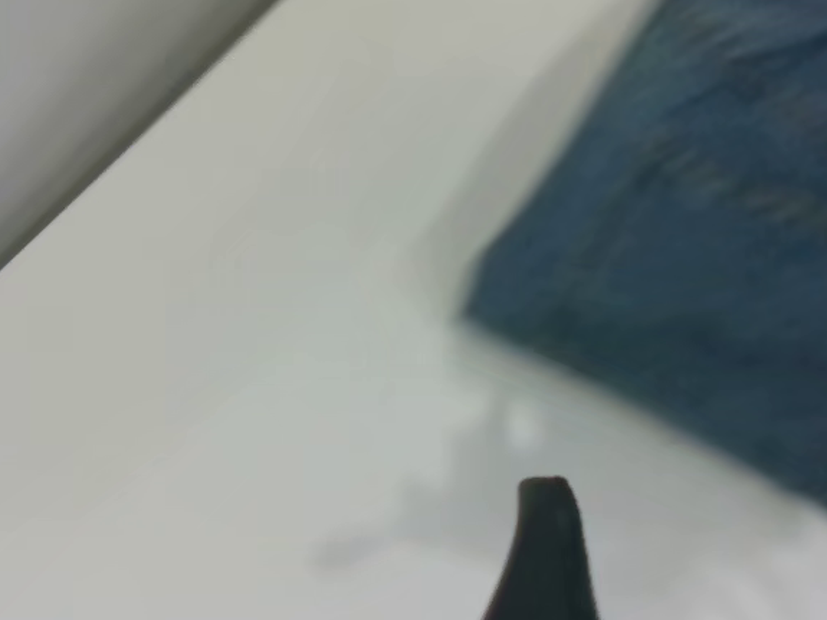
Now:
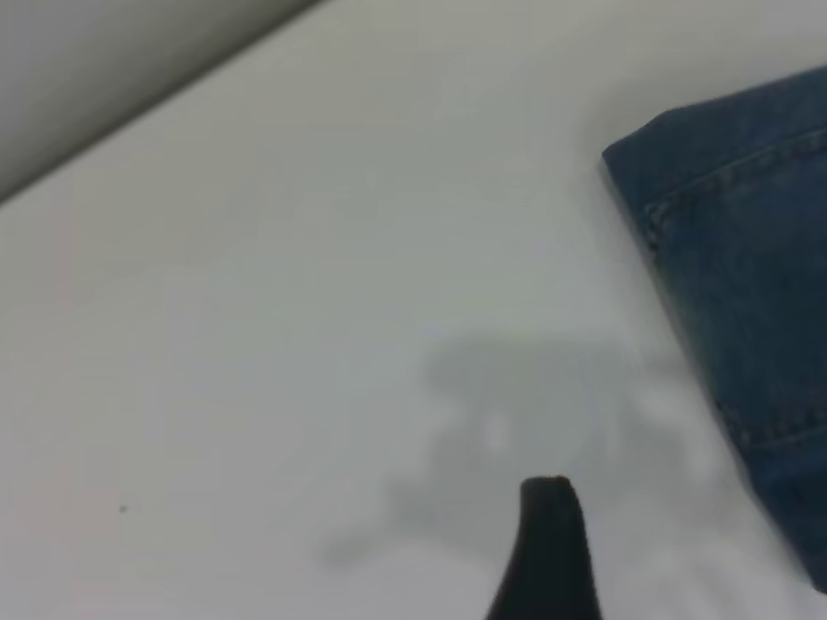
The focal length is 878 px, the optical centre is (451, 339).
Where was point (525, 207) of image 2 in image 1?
[383, 307]
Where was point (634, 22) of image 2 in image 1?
[471, 66]
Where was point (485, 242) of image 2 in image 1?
[343, 357]
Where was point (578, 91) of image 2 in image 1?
[421, 158]
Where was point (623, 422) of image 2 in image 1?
hidden
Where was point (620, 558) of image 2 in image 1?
out of view
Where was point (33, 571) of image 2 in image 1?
out of view
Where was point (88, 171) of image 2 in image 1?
out of view
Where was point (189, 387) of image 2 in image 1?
[20, 602]
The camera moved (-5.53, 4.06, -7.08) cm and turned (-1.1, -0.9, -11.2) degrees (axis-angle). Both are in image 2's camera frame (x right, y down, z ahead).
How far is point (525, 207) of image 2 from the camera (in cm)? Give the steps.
In image 1: (383, 307)
Lens distortion: small
Corrected for the turn = (383, 307) rotated by (1.1, 0.9, 11.2) degrees = (406, 279)
Shift in x = 406 - 525 = -119 px
Pixels from centre = 406 - 451 = -45 px
Depth = (focal length * move right - pixels from centre * move ahead) / shift = (878 * (-5.53) - (-45) * (-7.08)) / (-119) = (-4855.34 - 318.6) / (-119) = -5173.94 / (-119) = 43.5 cm
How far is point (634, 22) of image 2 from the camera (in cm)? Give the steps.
In image 1: (471, 66)
Lens distortion: small
Corrected for the turn = (471, 66) rotated by (1.1, 0.9, 11.2) degrees = (540, 58)
Shift in x = 540 - 634 = -94 px
Pixels from centre = 540 - 451 = 89 px
Depth = (focal length * move right - pixels from centre * move ahead) / shift = (878 * (-5.53) - 89 * (-7.08)) / (-94) = (-4855.34 - (-630.12)) / (-94) = -4225.22 / (-94) = 44.9 cm
